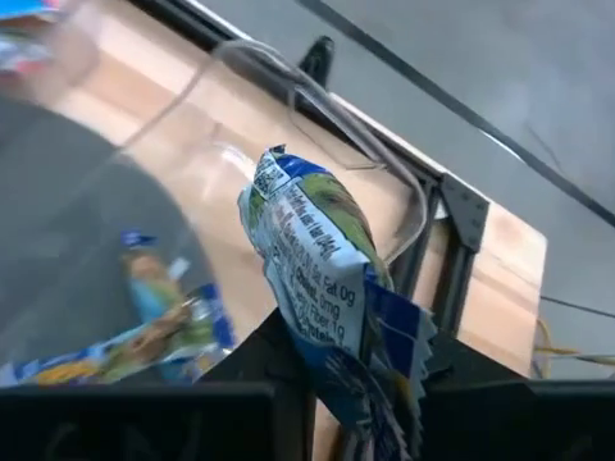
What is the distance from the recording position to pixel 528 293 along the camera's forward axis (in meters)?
0.454

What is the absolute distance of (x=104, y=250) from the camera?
290mm

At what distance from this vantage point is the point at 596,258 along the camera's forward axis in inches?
68.20

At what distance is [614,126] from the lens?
2060mm

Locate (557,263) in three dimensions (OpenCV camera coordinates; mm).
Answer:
(973, 126, 1624)

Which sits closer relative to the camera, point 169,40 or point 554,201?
point 169,40

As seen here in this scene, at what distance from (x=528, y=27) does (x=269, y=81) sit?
2.100 meters

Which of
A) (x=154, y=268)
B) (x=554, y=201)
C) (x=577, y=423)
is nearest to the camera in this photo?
(x=577, y=423)

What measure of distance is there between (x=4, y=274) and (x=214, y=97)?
8.15 inches

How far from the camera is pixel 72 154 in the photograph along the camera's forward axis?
299mm

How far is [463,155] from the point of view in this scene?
1.572m

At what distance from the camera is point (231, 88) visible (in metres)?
0.368

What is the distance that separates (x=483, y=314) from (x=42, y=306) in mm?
379

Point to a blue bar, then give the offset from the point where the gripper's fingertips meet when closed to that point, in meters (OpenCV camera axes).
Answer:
(324,274), offset (-0.006, -0.010, -0.030)

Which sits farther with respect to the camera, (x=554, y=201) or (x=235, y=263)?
(x=554, y=201)

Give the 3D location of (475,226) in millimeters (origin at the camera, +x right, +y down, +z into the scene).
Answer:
(171, -5, 426)

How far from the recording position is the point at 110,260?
290 mm

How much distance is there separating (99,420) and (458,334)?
15.92 inches
